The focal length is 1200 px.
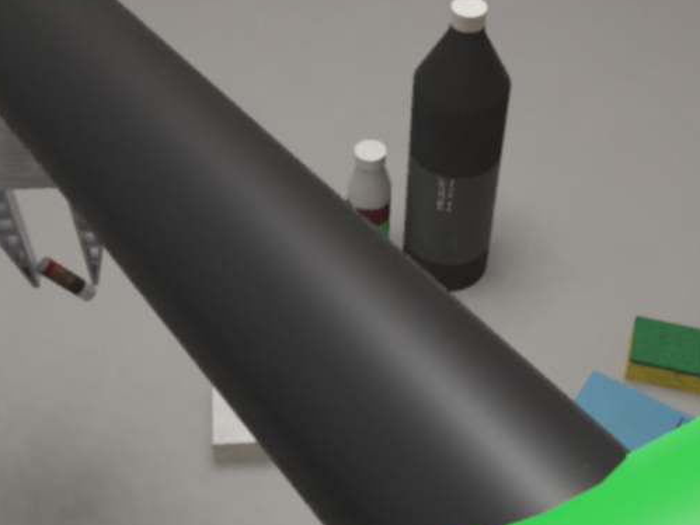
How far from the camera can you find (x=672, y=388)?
1129mm

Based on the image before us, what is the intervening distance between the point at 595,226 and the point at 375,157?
28.3 centimetres

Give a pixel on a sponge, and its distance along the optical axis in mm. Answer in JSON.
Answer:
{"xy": [676, 357], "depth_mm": 1119}

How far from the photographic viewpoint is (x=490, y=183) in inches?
44.38

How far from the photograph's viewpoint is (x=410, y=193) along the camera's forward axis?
3.791 feet

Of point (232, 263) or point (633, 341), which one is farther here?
point (633, 341)

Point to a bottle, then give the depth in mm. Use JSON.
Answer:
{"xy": [456, 150], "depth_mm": 1080}

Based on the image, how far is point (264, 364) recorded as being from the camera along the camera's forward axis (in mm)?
370

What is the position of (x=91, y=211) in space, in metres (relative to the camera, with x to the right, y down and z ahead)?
(-0.101, -0.020, 0.471)

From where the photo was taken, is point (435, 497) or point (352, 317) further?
point (352, 317)

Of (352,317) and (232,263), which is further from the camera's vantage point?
(232,263)

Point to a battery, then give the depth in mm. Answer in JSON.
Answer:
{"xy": [66, 278], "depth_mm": 930}

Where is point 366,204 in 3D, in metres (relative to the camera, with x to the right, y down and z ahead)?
(0.016, -0.057, 1.172)

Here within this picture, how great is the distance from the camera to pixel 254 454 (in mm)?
1064

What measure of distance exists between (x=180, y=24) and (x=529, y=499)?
1.308 meters

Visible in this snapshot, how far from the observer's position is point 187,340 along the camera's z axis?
0.413m

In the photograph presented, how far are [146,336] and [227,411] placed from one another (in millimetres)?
147

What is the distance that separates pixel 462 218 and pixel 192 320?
756 mm

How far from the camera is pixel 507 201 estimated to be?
4.296 feet

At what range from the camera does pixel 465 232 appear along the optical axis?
115.7 cm
